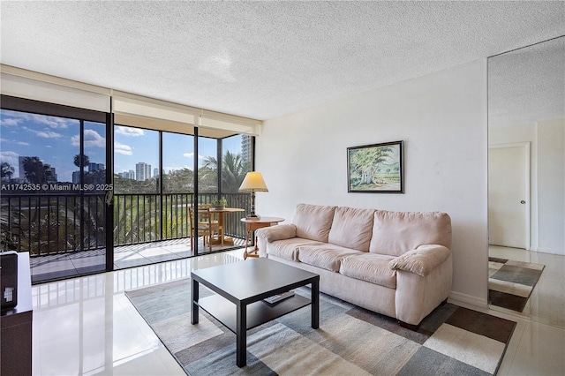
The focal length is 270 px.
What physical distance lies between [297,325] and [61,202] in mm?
3336

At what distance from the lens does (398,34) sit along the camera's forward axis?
2291 millimetres

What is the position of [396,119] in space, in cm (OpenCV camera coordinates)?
(141, -84, 335)

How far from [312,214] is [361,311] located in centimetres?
154

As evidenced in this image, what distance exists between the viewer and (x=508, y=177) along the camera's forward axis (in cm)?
263

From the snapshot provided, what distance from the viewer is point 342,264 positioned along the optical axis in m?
2.67

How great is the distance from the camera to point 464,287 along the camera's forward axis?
280 centimetres

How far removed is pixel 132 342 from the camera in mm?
2045

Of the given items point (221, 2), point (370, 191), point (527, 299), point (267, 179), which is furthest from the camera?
point (267, 179)

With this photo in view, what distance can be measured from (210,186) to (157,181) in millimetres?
1061

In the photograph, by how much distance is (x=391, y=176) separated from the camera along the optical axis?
336 cm

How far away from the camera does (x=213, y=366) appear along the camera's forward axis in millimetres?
1776

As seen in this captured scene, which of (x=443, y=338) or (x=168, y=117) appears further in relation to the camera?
(x=168, y=117)

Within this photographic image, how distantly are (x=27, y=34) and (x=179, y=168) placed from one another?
3557mm

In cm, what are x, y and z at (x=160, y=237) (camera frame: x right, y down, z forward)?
(-258, 105, 574)

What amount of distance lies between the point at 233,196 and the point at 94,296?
3495 millimetres

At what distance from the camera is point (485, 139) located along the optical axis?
8.78 feet

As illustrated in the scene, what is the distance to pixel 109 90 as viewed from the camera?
140 inches

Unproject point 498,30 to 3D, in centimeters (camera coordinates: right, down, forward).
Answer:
(176, -129, 222)

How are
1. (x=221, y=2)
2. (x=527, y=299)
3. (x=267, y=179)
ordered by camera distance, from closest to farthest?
(x=221, y=2) → (x=527, y=299) → (x=267, y=179)

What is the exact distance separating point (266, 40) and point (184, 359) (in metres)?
2.57

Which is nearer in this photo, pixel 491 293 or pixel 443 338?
pixel 443 338

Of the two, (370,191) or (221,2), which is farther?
(370,191)
